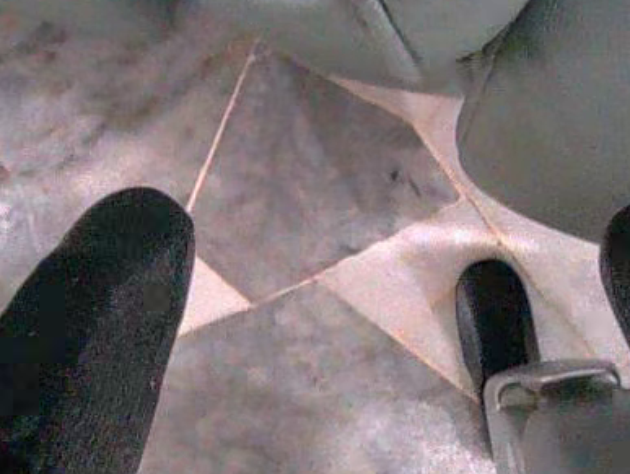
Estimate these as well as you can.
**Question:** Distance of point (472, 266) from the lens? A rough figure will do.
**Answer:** 61 cm

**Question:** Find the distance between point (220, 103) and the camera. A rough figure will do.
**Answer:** 67 cm

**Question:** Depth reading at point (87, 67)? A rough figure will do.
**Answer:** 70 cm

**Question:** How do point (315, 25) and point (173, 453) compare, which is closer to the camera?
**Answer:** Point (315, 25)

